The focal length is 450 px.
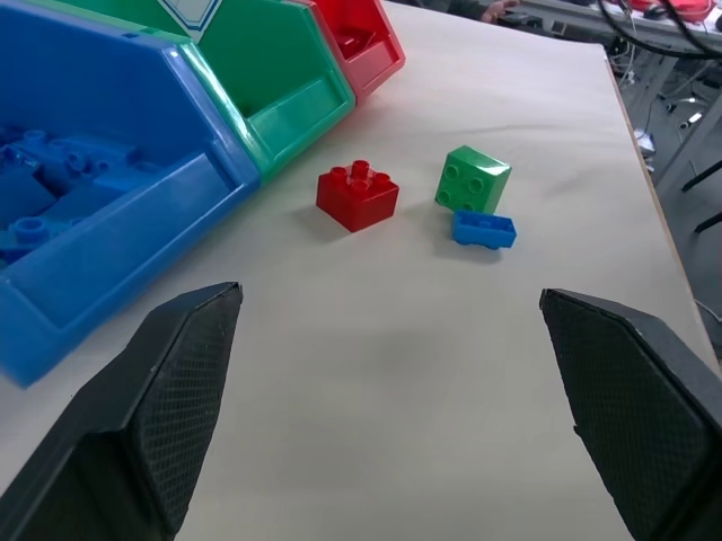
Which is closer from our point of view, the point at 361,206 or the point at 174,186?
the point at 174,186

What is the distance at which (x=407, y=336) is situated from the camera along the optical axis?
177 millimetres

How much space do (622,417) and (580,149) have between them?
1.051ft

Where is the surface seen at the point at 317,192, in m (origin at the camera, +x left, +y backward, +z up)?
(0.023, -0.235, 0.043)

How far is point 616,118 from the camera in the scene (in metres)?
0.404

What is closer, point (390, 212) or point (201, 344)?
point (201, 344)

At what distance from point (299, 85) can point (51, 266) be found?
0.203 metres

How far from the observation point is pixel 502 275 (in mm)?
214

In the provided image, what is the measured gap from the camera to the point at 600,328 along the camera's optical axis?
8.0 centimetres

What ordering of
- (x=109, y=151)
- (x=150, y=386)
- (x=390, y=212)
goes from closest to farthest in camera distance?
1. (x=150, y=386)
2. (x=109, y=151)
3. (x=390, y=212)

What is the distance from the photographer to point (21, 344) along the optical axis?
112 mm

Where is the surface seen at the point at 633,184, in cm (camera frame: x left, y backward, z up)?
(-19.0, -30.8, 6.2)

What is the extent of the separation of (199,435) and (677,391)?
0.243 feet

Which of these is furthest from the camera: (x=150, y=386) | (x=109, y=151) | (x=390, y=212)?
(x=390, y=212)

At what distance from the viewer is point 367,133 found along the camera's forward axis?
30.9 centimetres

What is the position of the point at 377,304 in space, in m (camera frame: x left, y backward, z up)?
(-0.007, -0.189, -0.014)

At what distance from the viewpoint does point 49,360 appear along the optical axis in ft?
0.382

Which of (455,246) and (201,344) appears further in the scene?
(455,246)

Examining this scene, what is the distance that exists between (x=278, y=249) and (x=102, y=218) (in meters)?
0.082

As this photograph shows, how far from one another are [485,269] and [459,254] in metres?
0.015

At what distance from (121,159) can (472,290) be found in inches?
6.49

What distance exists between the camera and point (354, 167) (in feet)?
0.761

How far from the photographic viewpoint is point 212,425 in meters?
0.083
